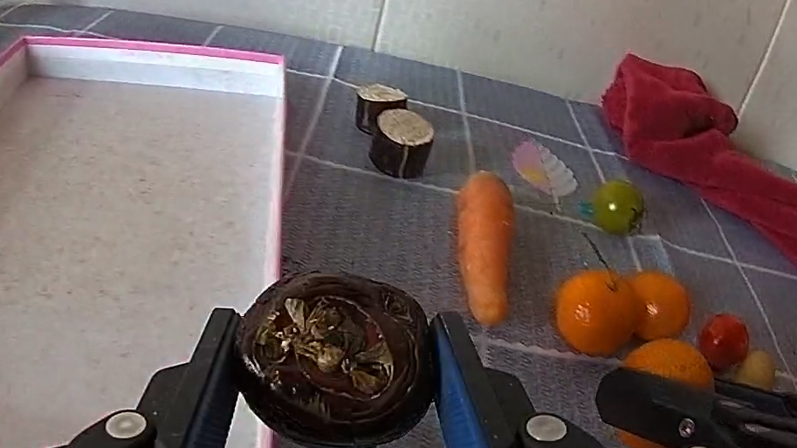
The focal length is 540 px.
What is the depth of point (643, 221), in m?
0.316
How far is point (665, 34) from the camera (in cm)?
41.4
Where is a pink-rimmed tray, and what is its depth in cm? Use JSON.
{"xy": [49, 249], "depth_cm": 21.4}
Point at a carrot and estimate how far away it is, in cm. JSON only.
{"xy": [485, 201], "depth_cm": 25.9}
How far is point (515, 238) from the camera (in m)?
0.279
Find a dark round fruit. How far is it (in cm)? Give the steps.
Location: (335, 355)
Edge pixels: (237, 361), (434, 361)
Size in pixels = 434 - 237 = 197 px
True size ≈ 4.0 cm
Distance from the camera = focal length × true size / size in pixels = 540 × 4.0 / 197 = 11.0 cm
